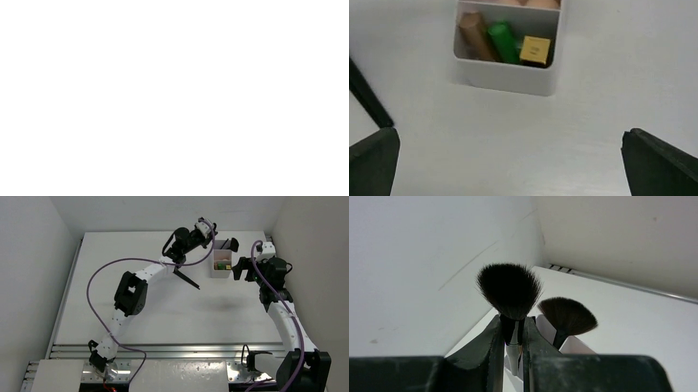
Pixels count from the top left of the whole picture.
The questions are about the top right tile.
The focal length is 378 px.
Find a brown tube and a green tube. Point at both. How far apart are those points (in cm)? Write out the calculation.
Brown tube: at (475, 35), depth: about 34.4 cm
Green tube: at (503, 39), depth: about 35.0 cm
Offset across the image: about 2.5 cm
Depth offset = 35.0 - 34.4 = 0.6 cm
Straight-line distance = sqrt(offset across the image^2 + depth offset^2) = sqrt(2.5^2 + 0.6^2) = 2.6 cm
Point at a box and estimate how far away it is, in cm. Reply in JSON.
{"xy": [510, 78], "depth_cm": 36.0}
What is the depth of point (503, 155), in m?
0.372
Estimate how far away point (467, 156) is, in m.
0.375
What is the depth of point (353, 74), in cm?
41.4
